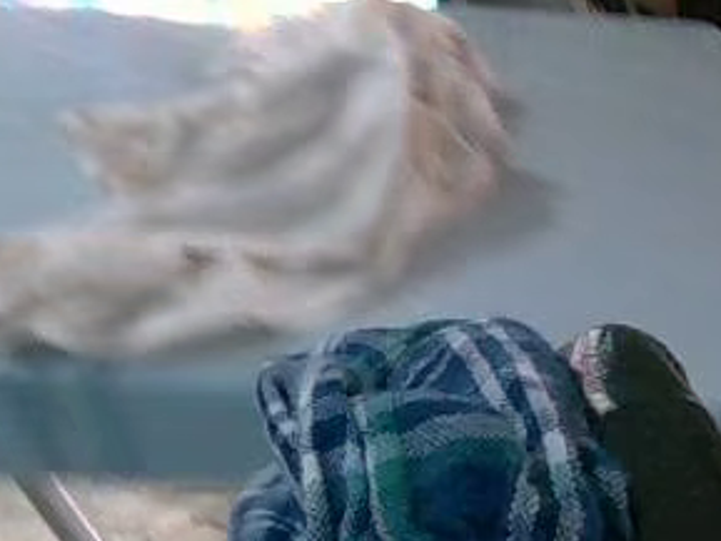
Let me know the depth of the surface at column 335, row 110. In metres, please. Leave out the unit.
0.404

Tell which is farther away: the surface at column 637, row 360 or the surface at column 13, row 340.
surface at column 13, row 340

What's the depth of the surface at column 343, row 95 in this frame in metres? Leave out the unit.
0.407

Estimate the distance that separates the surface at column 343, row 95 and the surface at column 335, row 110. In metres, please. Leave out the unit.
0.008

What's the depth to the surface at column 320, row 307 in metres? Leave out the unit.
0.357

The surface at column 442, row 215 is how far from the camera in metres? Leave out the unit.
0.426

Need depth of the surface at column 632, row 437 from the camera. In metres, please. Leave out the unit.
0.074

How far from the surface at column 632, row 437 is the surface at column 637, row 360 in metres? Leave out the unit.
0.013

